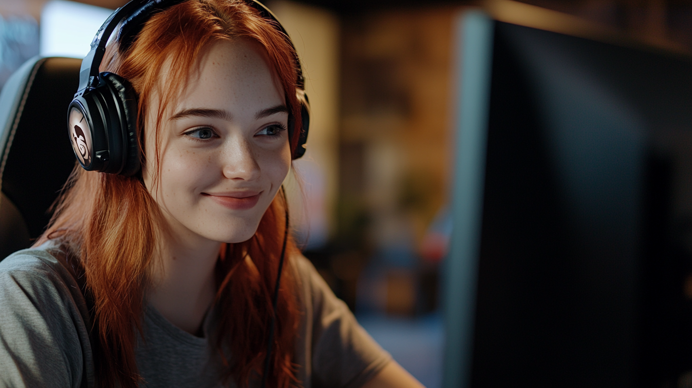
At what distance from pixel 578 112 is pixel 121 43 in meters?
0.57

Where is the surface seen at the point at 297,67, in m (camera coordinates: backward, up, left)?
(-0.67, 0.17, 0.07)

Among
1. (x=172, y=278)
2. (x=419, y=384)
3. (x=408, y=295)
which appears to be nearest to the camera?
(x=172, y=278)

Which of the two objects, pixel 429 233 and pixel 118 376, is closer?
pixel 118 376

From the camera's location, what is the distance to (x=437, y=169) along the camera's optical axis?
14.1 ft

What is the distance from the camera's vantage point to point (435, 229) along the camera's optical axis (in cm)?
386

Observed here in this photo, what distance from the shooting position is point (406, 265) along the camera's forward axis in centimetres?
405

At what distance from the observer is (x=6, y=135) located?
71cm

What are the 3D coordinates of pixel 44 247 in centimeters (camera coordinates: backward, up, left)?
(-64, -7, 39)

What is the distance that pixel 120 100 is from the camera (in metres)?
0.57

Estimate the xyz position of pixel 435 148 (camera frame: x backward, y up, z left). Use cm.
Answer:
(-430, 39, -77)

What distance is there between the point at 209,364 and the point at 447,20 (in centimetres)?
400

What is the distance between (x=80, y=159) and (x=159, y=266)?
0.58ft

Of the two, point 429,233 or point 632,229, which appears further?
point 429,233

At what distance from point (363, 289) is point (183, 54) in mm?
3573

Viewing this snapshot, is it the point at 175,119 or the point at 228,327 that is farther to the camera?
the point at 228,327

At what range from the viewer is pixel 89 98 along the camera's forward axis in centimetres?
56

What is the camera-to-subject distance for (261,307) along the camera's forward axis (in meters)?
0.80

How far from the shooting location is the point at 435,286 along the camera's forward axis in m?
3.76

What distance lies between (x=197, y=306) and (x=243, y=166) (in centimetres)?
27

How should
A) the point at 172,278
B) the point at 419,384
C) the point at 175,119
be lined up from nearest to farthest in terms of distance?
the point at 175,119 → the point at 172,278 → the point at 419,384

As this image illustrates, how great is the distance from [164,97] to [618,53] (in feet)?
1.95

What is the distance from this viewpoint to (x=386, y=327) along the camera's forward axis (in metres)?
3.66
